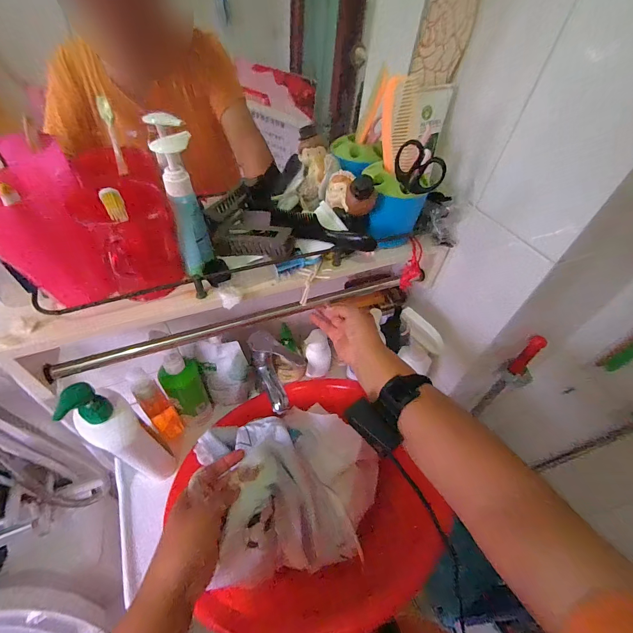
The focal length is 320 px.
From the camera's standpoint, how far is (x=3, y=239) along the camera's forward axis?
0.283 m

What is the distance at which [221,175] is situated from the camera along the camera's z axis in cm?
81.2

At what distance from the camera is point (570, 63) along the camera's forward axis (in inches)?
12.59

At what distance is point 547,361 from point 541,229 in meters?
0.464

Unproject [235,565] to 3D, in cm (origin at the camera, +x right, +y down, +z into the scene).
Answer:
(-9.1, 28.1, 35.9)

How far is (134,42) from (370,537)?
3.322ft

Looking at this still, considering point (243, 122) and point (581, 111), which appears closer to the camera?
point (581, 111)

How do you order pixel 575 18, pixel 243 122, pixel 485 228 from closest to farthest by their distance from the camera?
1. pixel 575 18
2. pixel 485 228
3. pixel 243 122

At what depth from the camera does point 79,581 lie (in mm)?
673

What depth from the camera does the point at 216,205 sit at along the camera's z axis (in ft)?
1.482

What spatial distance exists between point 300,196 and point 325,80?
1.023 meters

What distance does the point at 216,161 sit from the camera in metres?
0.797

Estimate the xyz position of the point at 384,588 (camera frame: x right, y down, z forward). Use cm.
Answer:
(9.1, 36.8, 43.1)

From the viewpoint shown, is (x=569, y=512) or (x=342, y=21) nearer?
(x=569, y=512)

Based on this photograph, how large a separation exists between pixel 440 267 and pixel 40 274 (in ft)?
1.762

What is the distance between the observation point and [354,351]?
0.452 m

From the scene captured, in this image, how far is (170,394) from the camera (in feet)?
1.785

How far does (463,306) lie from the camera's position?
1.748ft

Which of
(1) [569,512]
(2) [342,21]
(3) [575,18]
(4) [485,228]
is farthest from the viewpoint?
(2) [342,21]

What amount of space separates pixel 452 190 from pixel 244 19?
4.665ft

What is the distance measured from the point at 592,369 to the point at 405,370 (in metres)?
0.517

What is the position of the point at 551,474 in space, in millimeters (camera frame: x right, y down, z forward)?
(573, 386, 778)

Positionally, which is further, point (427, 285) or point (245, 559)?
point (427, 285)
